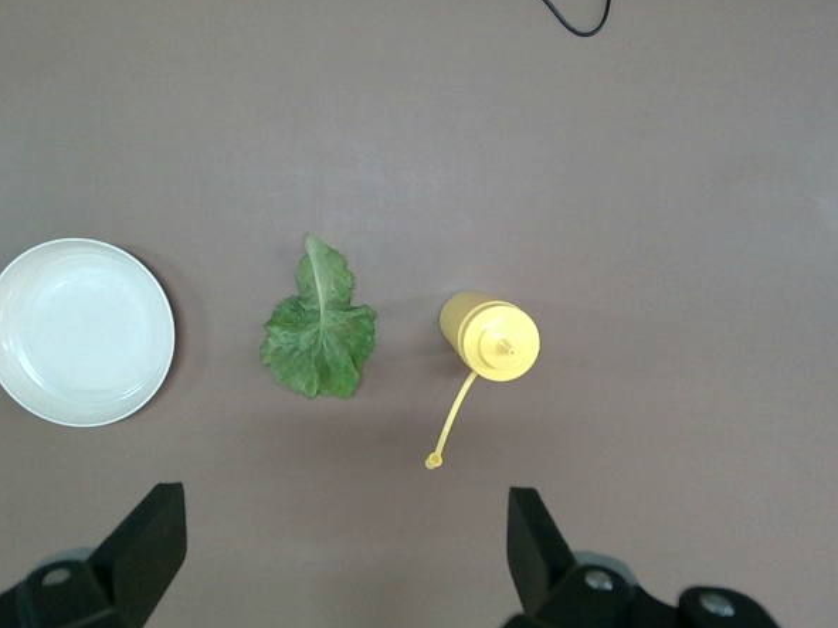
After img = np.flipud(img), which side of the green lettuce leaf is the yellow squeeze bottle near (489, 331) on, left or right?
=> right
A person faces the camera. To push the yellow squeeze bottle near (489, 331) toward the green lettuce leaf, which way should they slide it, their right or left?
=> right
